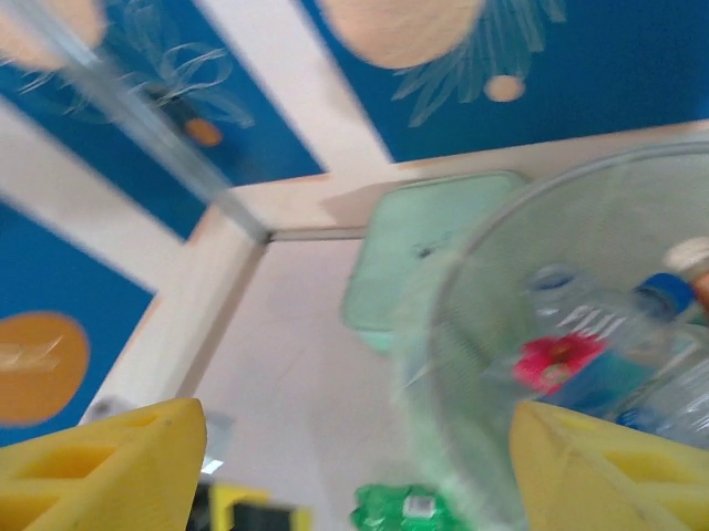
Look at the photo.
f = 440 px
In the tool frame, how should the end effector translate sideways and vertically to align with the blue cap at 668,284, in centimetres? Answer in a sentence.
It's 21.5 centimetres right and 7.3 centimetres down in the gripper's frame.

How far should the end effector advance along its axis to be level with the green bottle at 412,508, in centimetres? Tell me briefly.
About 21.1 centimetres along the axis.

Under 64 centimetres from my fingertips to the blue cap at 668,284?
yes

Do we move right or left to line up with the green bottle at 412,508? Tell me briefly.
Right for the green bottle at 412,508.

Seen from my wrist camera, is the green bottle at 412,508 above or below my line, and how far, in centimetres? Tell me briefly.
34.2 centimetres down.

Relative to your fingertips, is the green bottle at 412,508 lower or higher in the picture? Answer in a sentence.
In the picture, the green bottle at 412,508 appears lower than the fingertips.

